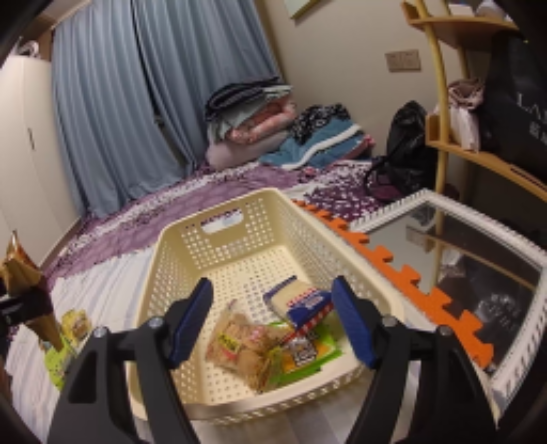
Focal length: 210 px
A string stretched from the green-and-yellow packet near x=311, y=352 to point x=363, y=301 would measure 10.9 centimeters.
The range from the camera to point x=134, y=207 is 122.0 centimeters.
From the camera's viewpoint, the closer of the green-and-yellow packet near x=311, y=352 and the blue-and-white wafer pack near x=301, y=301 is the green-and-yellow packet.
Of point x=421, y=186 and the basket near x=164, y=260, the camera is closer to the basket near x=164, y=260.
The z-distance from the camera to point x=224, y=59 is 123.9 centimeters.
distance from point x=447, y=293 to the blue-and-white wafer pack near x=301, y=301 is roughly 20.4 centimeters
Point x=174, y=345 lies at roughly 6.4 centimeters from the camera.
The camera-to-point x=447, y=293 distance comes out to 19.6 centimeters.
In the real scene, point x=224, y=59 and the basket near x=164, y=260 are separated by 168.7 centimeters, point to point.
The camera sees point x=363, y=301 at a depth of 8.8 centimeters.
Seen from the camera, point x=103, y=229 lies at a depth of 103.2 centimeters.
